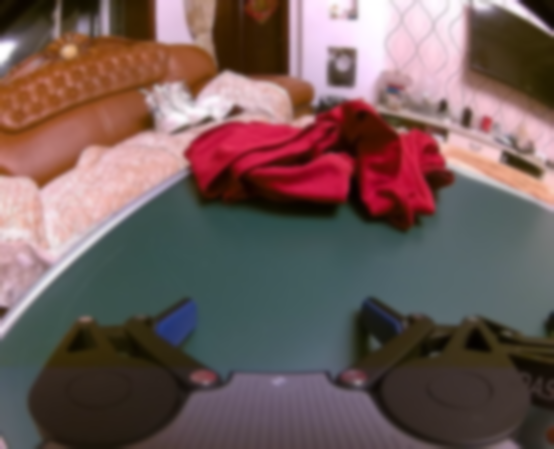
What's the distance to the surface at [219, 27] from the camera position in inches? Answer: I'd estimate 80 inches.
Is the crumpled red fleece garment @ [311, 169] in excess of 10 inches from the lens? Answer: No.
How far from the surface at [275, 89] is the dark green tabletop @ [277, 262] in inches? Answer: 47 inches or so.
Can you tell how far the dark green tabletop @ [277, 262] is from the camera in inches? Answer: I'd estimate 7 inches.
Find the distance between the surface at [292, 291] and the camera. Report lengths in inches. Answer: 6 inches, roughly.
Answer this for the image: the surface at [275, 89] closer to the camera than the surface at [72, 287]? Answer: No.
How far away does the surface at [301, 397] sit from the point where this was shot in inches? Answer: I'd estimate 2 inches.
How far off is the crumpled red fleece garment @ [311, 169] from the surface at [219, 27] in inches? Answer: Roughly 115 inches in a straight line.
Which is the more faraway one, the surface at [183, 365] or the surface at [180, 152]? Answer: That would be the surface at [180, 152].
